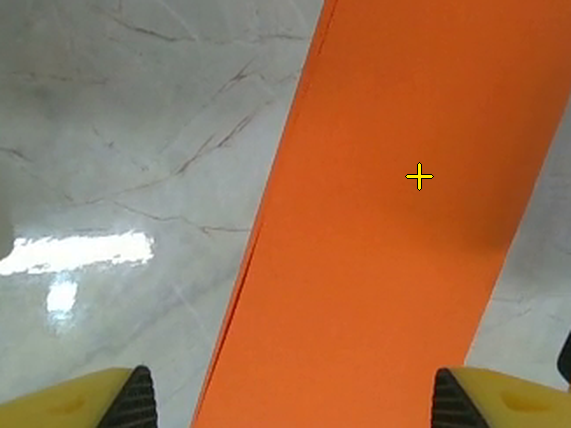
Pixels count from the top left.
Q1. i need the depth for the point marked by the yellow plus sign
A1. approximately 16.4cm

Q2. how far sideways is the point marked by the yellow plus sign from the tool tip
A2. 3.1cm right

